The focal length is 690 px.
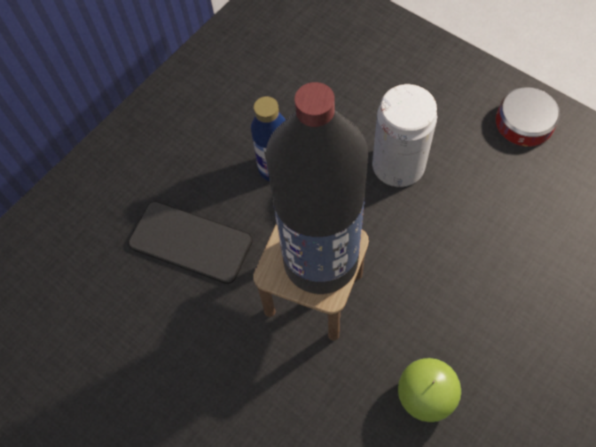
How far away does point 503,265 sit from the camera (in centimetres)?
91.4

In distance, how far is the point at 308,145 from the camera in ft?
1.78

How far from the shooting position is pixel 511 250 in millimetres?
923

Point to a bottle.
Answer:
[317,191]

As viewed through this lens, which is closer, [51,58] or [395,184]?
[395,184]

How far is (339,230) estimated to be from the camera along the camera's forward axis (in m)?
0.64

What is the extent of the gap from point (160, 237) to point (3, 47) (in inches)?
18.30

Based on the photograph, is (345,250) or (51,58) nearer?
(345,250)

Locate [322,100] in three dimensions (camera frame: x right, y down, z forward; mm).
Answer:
(18, -93, 520)

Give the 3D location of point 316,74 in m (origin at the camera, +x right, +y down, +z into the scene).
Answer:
(0.028, -0.232, 1.066)

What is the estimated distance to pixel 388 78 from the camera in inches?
41.59

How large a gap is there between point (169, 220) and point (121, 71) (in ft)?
1.90

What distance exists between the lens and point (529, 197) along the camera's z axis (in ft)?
3.14

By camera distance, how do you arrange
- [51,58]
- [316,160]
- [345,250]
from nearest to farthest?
[316,160]
[345,250]
[51,58]

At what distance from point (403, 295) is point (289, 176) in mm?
387

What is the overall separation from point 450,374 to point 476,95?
0.45 m

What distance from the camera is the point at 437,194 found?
96.5 cm

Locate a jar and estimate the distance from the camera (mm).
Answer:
[403,135], 857 mm

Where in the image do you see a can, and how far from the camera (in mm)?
(527, 116), 973 mm

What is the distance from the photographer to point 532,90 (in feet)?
3.26
